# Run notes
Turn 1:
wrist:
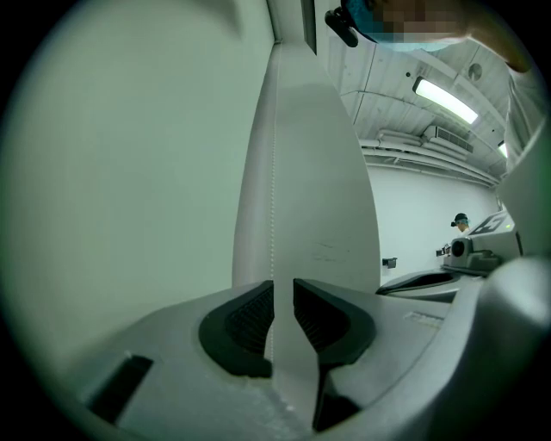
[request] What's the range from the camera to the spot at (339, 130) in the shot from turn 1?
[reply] 198 millimeters.
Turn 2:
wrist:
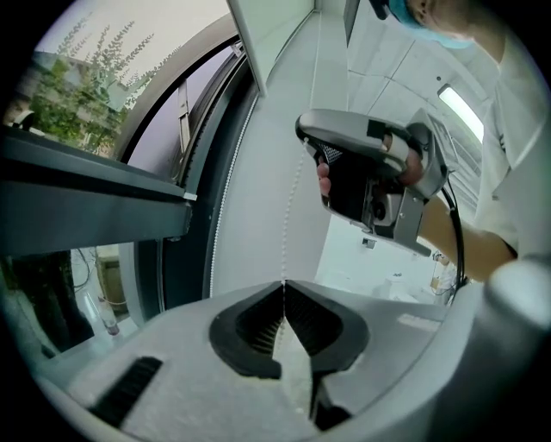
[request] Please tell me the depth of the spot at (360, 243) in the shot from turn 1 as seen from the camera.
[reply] 153 millimeters.
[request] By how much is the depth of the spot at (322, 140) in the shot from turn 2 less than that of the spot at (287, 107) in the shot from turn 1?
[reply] 127 millimeters.
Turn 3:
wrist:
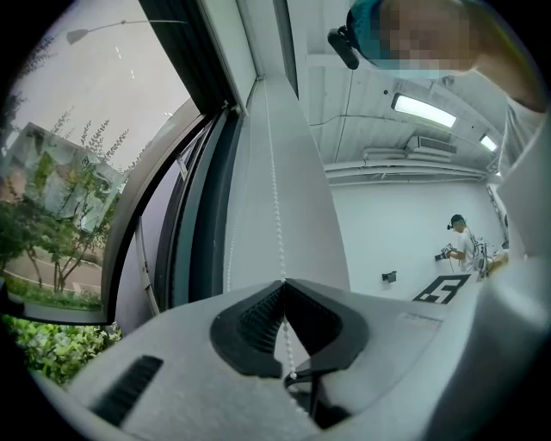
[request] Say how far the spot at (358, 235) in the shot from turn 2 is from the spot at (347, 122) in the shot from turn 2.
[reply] 1930 millimeters.
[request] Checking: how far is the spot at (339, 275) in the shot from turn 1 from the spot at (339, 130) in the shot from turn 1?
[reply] 242 millimeters.
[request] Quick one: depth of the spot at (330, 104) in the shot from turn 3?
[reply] 1097 millimeters.
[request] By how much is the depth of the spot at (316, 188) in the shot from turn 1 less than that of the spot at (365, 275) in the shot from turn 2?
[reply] 1449 millimeters.
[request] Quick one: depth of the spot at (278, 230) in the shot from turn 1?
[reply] 178 millimeters.
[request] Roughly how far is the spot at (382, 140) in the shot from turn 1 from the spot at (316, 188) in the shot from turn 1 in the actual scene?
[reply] 1914 millimeters.
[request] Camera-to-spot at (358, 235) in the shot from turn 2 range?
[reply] 1659 millimeters.
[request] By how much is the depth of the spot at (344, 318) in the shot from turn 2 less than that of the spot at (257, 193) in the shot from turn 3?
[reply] 234 millimeters.
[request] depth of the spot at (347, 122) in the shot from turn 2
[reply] 86 millimeters.
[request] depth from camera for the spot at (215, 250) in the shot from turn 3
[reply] 218 millimeters.
